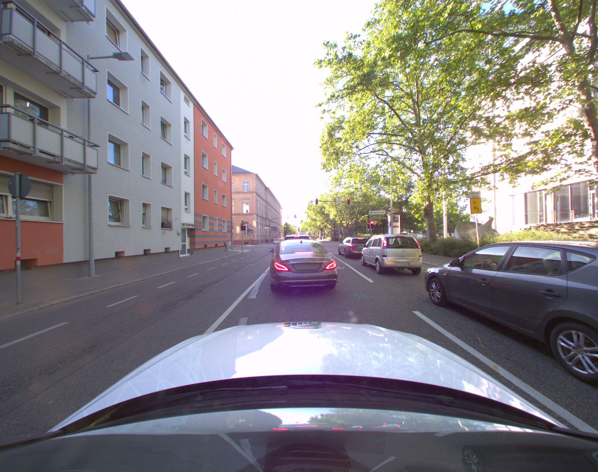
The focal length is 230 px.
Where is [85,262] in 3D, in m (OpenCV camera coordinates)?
(-8.55, 1.06, 9.29)

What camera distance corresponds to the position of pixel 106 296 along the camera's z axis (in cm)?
655

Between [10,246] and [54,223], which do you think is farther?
[54,223]

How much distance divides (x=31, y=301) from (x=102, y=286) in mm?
1773

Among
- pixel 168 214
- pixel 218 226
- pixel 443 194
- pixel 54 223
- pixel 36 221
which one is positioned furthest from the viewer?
pixel 218 226

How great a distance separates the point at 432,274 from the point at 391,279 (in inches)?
112

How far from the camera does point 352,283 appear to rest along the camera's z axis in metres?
7.34

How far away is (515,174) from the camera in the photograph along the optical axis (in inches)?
380

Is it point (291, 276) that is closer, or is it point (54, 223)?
point (291, 276)

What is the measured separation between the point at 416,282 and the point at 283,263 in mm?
4663

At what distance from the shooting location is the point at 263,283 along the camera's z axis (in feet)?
25.2

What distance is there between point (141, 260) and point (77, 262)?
3.53 m

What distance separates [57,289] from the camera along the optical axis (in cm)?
711

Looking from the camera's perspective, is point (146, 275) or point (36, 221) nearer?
point (36, 221)

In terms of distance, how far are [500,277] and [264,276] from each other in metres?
7.08

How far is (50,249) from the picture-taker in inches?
309

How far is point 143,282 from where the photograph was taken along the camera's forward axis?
8.55 m

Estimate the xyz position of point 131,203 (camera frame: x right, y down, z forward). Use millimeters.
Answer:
(-8370, -1612, 11528)

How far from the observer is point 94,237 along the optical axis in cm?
929

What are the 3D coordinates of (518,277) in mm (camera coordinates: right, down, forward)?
(3019, 559, 3176)

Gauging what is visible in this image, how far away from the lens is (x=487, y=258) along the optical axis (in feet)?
14.1

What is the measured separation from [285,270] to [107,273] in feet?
29.5

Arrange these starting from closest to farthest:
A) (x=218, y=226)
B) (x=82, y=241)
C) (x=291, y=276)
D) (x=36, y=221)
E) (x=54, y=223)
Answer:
(x=291, y=276) → (x=36, y=221) → (x=54, y=223) → (x=82, y=241) → (x=218, y=226)
